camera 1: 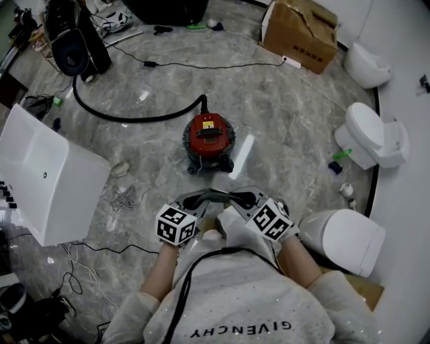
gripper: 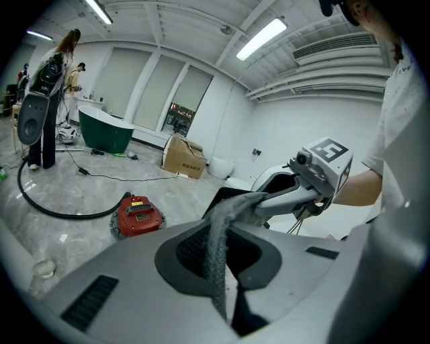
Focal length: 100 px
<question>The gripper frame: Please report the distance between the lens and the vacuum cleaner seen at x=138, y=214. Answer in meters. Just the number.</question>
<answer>0.40</answer>
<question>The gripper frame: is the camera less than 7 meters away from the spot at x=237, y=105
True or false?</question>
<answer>true</answer>
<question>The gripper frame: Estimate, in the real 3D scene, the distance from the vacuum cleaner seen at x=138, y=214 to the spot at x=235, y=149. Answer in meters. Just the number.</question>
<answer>3.12</answer>
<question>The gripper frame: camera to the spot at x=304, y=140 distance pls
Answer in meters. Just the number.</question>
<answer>1.33</answer>
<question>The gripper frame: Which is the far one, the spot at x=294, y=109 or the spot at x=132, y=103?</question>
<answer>spot at x=132, y=103</answer>
